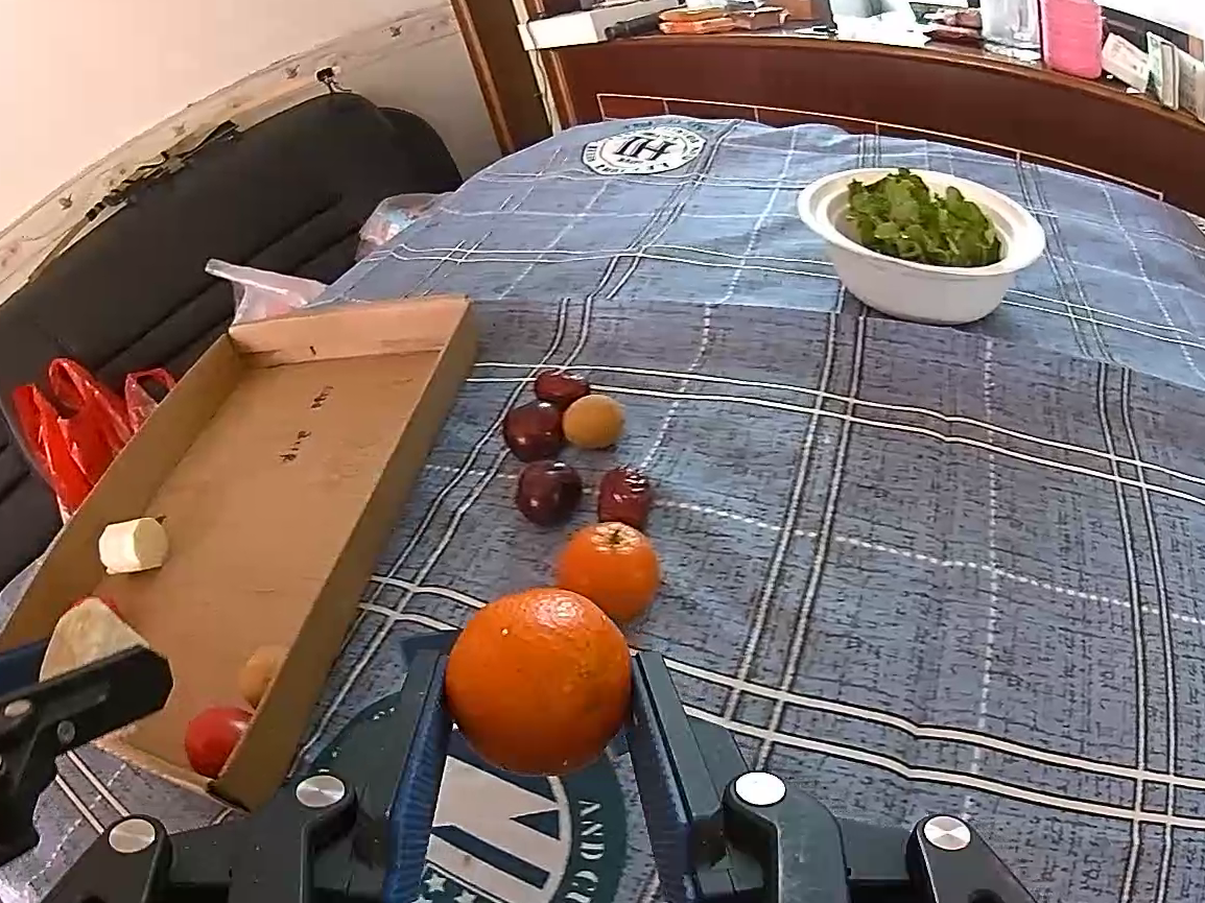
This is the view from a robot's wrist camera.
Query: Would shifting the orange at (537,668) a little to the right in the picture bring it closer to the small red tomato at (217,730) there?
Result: no
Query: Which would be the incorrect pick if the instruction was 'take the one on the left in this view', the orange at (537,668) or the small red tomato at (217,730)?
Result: the orange
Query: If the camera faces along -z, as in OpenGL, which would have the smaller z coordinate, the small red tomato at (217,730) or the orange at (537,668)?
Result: the small red tomato
